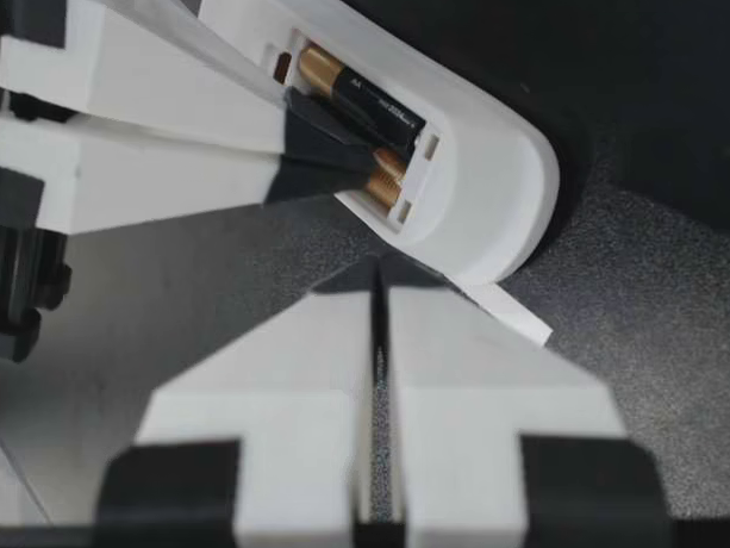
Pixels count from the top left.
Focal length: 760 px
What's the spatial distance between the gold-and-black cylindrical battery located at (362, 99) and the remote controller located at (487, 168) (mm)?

43mm.

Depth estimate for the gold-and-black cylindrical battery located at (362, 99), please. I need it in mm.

210mm.

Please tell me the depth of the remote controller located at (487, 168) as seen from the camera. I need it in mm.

189mm.

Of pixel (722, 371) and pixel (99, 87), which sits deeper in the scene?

Pixel (722, 371).

